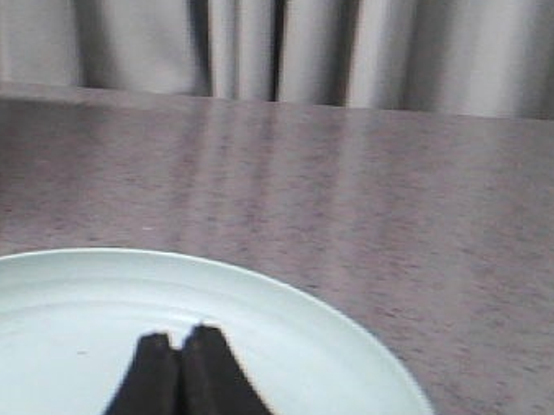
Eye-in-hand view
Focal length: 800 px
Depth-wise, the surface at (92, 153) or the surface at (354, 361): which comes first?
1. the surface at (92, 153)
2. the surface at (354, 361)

2

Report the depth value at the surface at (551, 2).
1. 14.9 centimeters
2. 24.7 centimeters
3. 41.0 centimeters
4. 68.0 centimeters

4

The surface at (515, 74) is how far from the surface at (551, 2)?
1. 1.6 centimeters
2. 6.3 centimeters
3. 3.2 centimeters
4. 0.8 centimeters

2

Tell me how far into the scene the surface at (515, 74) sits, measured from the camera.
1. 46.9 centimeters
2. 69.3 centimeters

2

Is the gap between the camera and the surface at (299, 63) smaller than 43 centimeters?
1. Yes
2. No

2

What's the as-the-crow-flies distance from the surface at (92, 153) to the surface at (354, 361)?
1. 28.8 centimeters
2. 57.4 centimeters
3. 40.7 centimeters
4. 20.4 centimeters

1

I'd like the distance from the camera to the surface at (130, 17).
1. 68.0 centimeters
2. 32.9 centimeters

1

